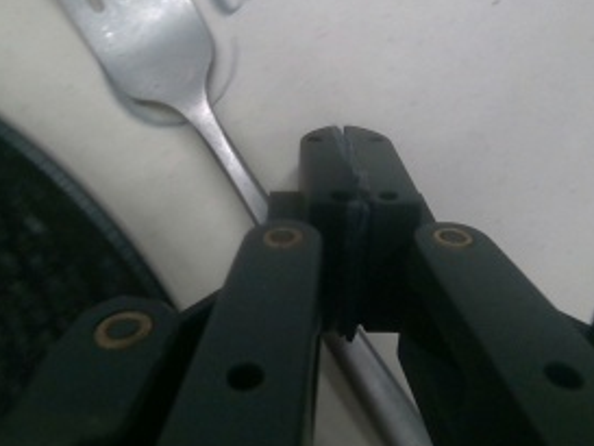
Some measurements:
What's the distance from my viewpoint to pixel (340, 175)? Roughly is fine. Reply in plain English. 0.09 m.
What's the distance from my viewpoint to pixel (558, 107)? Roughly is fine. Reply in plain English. 0.12 m.
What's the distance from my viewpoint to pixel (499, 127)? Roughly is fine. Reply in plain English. 0.11 m.
